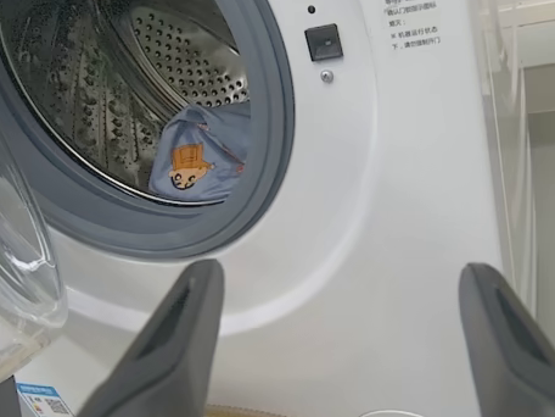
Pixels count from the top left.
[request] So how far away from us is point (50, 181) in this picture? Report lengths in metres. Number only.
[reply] 0.555
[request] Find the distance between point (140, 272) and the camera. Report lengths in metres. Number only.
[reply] 0.539
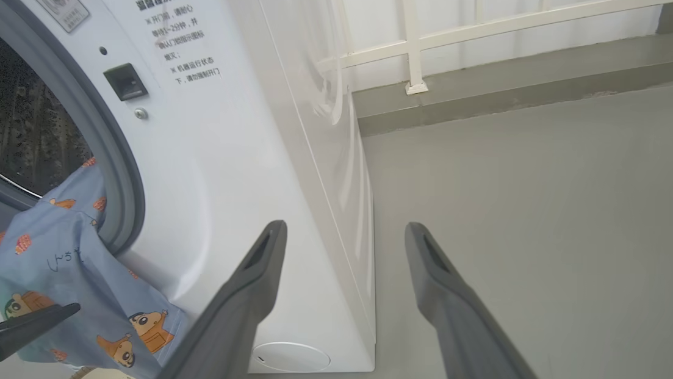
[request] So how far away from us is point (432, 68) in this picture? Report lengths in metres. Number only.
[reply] 0.979
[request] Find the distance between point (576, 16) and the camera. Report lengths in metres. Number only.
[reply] 0.784
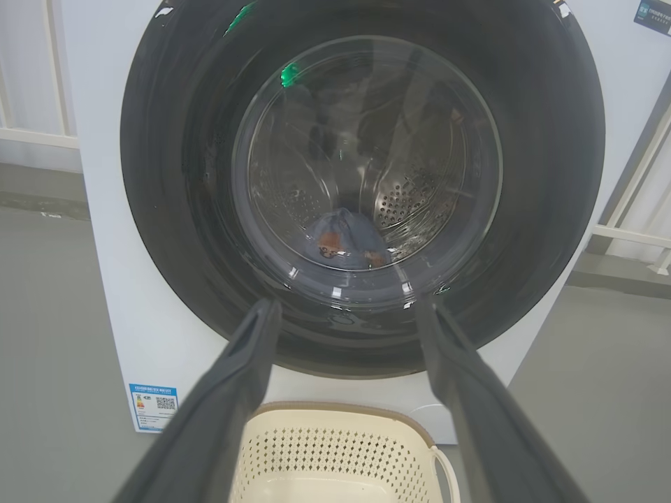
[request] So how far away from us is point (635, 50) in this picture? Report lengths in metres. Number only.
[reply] 0.295
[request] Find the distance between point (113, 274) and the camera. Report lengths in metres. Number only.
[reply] 0.407
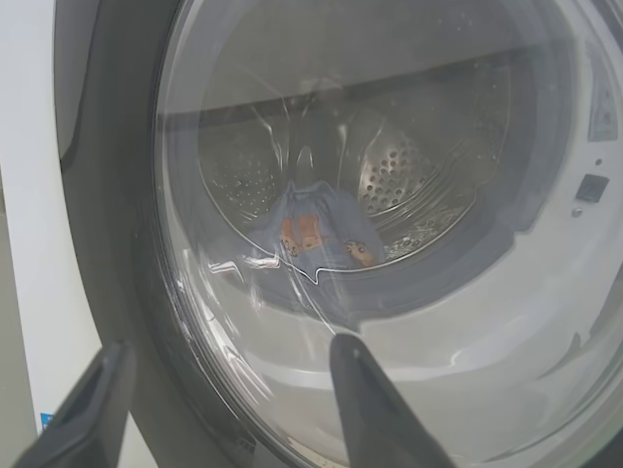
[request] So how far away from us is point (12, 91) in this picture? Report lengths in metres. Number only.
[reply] 0.346
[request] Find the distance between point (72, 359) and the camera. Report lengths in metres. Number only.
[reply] 0.449
